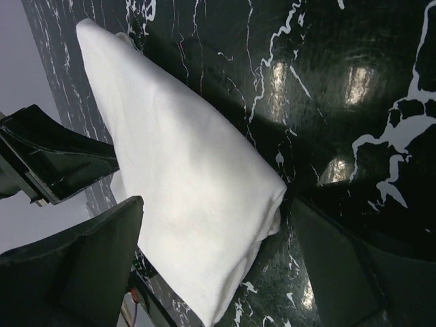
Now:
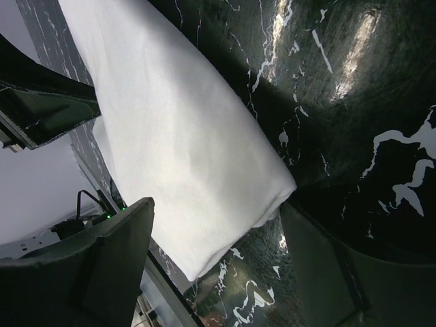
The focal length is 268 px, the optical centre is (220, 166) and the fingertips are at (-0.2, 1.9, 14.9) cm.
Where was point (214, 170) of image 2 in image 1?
[217, 189]
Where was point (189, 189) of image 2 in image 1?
[197, 215]
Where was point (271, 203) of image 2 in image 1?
[268, 208]
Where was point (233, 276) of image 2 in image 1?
[249, 315]
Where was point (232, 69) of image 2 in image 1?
[231, 106]
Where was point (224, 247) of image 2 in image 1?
[234, 268]
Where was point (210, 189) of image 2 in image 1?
[216, 209]
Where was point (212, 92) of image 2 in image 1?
[210, 122]
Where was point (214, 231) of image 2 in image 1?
[223, 252]
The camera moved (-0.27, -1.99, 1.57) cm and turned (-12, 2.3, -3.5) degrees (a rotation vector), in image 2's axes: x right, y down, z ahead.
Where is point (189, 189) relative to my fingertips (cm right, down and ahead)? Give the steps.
In image 1: (197, 215)
Lens distortion: small
Corrected for the turn = (197, 215) rotated by (12, -2.3, 3.5) degrees = (185, 157)
Disparity in y = 157 − 189 = -32 px
Pixels from centre = 157 − 166 = -9 px
Depth = (focal length × move down − pixels from centre × move ahead) / disparity = (268 × (-1.99) − (-9) × 1.57) / (-32) = (-533.32 − (-14.13)) / (-32) = -519.19 / (-32) = 16.2 cm
Right of the camera = (x − centre x) × depth / focal length = (189 − 220) × 16.2 / 268 = -1.9 cm
Down from the camera = (y − centre y) × depth / focal length = (189 − 166) × 16.2 / 268 = 1.4 cm
From the fingertips = (right, down, depth) − fingertips = (-1.9, 1.4, 16.2) − (-0.2, 1.9, 14.9) = (-1.7, -0.5, 1.3) cm
Would the fingertips close on that exact spot? maybe
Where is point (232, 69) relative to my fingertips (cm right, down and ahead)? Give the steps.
In image 1: (231, 106)
Lens distortion: small
Corrected for the turn = (231, 106) rotated by (12, -2.3, 3.5) degrees = (226, 44)
Disparity in y = 44 − 69 = -25 px
Pixels from centre = 44 − 166 = -122 px
Depth = (focal length × move down − pixels from centre × move ahead) / disparity = (268 × (-1.99) − (-122) × 1.57) / (-25) = (-533.32 − (-191.54)) / (-25) = -341.78 / (-25) = 13.7 cm
Right of the camera = (x − centre x) × depth / focal length = (232 − 220) × 13.7 / 268 = 0.6 cm
Down from the camera = (y − centre y) × depth / focal length = (69 − 166) × 13.7 / 268 = -5.0 cm
From the fingertips = (right, down, depth) − fingertips = (0.6, -5.0, 13.7) − (-0.2, 1.9, 14.9) = (0.8, -6.9, -1.2) cm
Would the fingertips close on that exact spot? no
